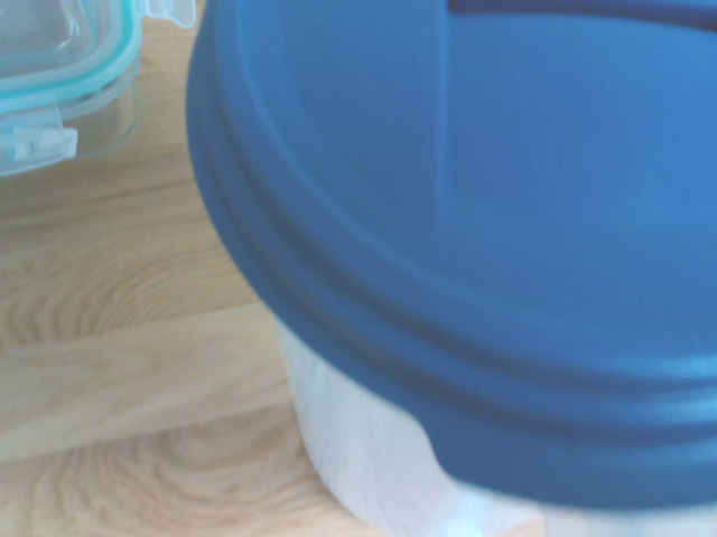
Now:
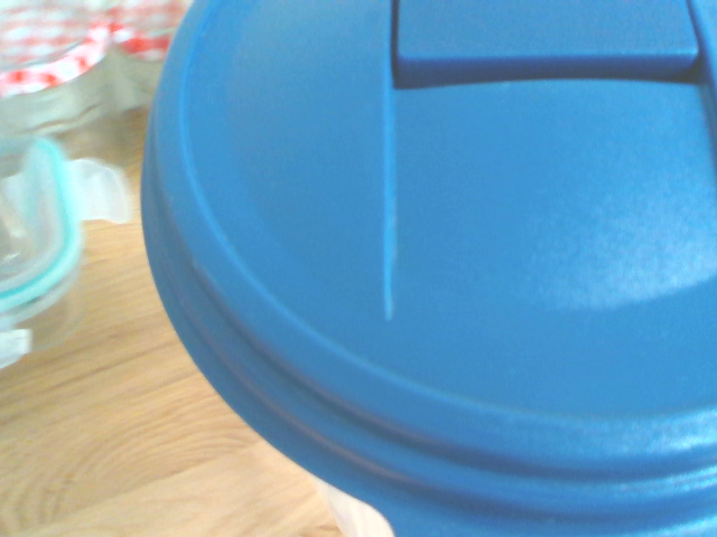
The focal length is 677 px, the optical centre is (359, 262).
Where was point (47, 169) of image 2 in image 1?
out of view
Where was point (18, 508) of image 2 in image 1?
[53, 317]
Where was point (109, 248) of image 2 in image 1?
[169, 59]
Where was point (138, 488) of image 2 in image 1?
[179, 316]
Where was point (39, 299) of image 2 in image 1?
[89, 97]
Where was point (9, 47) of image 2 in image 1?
out of view
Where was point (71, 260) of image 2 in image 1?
[129, 58]
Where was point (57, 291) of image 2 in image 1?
[112, 92]
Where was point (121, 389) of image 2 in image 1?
[170, 213]
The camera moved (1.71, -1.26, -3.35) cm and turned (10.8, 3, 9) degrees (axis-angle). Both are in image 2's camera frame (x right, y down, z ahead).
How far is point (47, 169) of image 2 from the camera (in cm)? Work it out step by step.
Same point in image 1: out of view, so can't triangulate
Depth ≈ 35.1 cm
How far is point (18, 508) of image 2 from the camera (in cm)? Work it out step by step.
Same point in image 1: (53, 317)
Lens distortion: small
With the camera's turn undone = (53, 317) rotated by (-10.8, -3, -9) degrees = (19, 506)
Shift in y = 506 − 508 = -2 px, too small to triangulate
Depth ≈ 32.3 cm
